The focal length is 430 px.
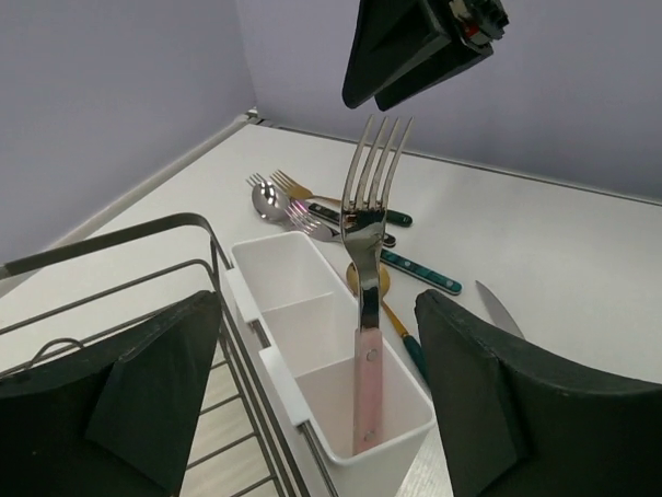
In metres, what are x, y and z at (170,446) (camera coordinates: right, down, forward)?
(-0.041, 0.050, 0.107)

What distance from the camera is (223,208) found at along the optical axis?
537 millimetres

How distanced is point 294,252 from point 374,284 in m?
0.09

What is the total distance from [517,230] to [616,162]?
17.9 cm

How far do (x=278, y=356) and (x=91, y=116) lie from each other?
478 mm

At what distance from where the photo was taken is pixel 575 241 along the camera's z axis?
0.44 m

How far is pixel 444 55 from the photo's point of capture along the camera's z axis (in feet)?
0.94

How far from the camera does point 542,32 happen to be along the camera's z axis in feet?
1.56

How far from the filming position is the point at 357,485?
17.7 cm

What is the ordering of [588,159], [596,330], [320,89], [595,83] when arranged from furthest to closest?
[320,89] > [588,159] > [595,83] > [596,330]

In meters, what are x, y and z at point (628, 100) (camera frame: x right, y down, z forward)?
(0.331, -0.165, 0.469)

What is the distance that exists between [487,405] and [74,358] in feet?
0.28

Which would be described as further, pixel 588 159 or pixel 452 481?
pixel 588 159

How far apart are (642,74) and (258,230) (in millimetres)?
449

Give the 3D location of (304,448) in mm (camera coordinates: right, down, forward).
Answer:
(-11, 83, 177)

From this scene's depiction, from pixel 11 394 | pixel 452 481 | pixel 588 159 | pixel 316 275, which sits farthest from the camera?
pixel 588 159

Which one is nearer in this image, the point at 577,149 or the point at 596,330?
the point at 596,330

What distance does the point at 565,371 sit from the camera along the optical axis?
0.08 metres

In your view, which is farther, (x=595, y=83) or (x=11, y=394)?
(x=595, y=83)

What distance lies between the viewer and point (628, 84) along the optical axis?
0.46 meters

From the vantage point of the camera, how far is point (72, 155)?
0.52 metres

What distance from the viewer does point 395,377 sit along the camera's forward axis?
19.9cm

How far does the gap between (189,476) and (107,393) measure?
227 millimetres
